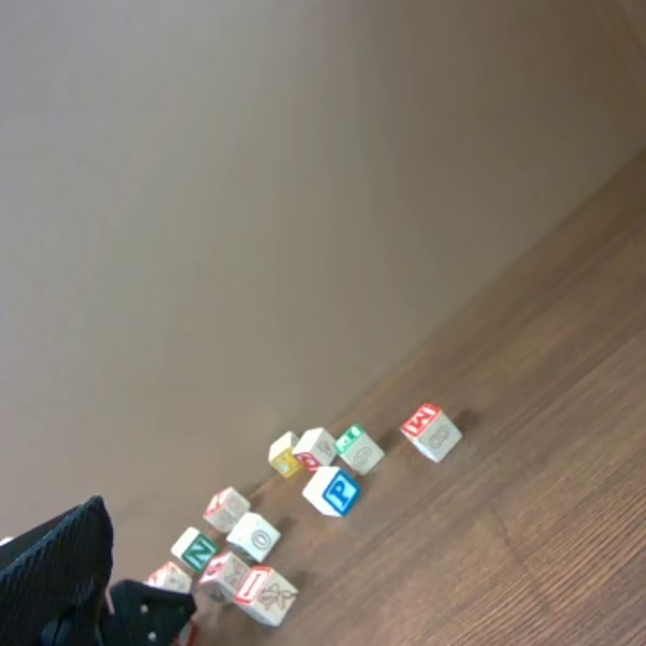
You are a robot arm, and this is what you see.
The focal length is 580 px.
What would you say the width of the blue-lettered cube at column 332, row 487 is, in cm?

4.3 centimetres

